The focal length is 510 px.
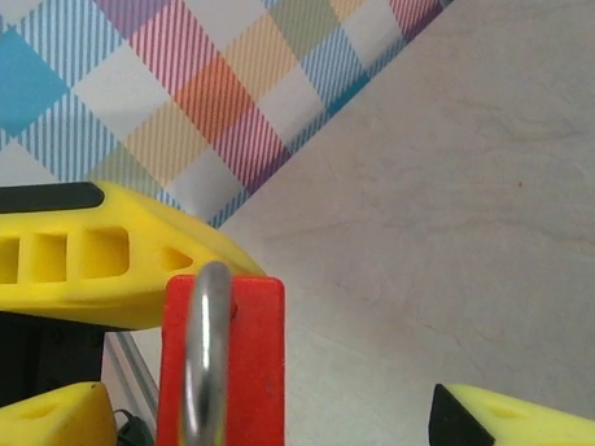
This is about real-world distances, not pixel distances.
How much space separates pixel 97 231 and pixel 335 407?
36.3 centimetres

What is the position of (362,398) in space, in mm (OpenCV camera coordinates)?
(52, 142, 417)

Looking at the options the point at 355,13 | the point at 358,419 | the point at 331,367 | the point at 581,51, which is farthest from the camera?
the point at 355,13

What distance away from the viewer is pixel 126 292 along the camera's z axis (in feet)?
0.317

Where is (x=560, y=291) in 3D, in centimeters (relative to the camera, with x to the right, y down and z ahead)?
(19.8, 5.1, 39.6)

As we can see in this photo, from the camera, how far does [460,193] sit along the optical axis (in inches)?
20.14

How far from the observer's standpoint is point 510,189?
0.483 meters

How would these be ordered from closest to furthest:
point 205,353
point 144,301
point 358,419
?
point 205,353 → point 144,301 → point 358,419

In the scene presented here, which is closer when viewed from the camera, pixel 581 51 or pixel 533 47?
pixel 581 51

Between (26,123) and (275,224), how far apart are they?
0.315 meters

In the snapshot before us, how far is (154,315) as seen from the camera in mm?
115

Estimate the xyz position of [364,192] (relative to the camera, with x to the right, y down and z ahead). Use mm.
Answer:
(76, -35, 585)

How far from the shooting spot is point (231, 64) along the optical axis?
0.674 meters

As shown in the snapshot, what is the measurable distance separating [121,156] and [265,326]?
60.1cm

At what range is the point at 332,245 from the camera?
0.554 meters

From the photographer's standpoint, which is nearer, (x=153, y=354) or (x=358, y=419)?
(x=358, y=419)

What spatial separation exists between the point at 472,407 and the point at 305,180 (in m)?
0.585

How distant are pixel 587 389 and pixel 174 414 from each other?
34.6cm

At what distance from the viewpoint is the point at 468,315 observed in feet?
1.380

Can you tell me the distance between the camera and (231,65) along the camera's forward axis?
0.675 m

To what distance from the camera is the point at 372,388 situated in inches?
16.50

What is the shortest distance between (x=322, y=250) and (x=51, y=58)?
374 millimetres

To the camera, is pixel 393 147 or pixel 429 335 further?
pixel 393 147
